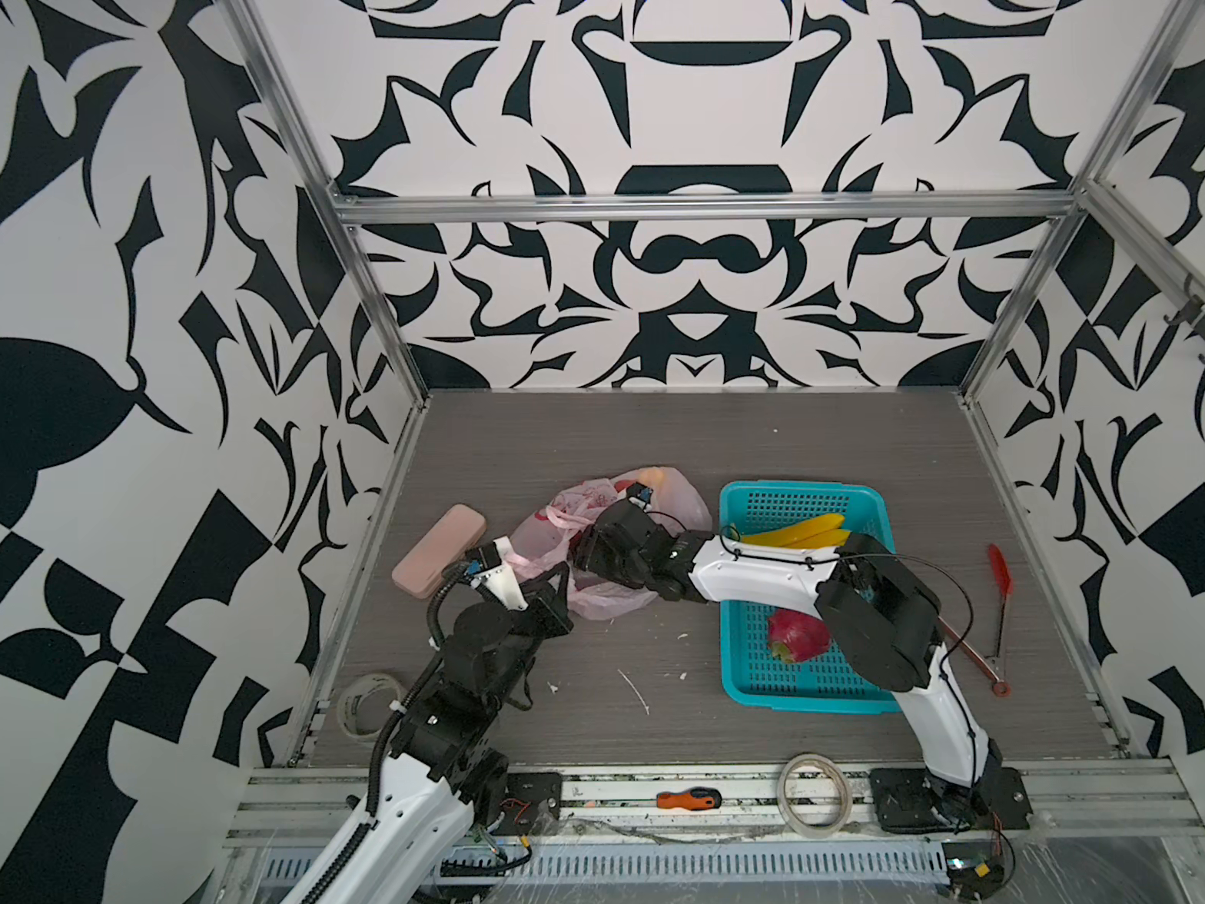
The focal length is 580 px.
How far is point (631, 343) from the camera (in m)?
1.20
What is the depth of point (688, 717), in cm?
83.1
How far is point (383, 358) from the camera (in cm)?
117.4
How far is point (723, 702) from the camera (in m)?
0.75
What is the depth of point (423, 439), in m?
1.20
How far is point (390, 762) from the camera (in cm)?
55.2
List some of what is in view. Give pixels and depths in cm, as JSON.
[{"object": "red kitchen tongs", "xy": [1001, 574], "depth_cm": 94.9}]
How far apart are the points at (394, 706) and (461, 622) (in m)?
0.11
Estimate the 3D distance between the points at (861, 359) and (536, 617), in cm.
88.3
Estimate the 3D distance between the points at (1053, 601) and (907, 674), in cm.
64.4
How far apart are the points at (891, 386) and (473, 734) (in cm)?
107.8
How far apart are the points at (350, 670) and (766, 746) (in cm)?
61.7
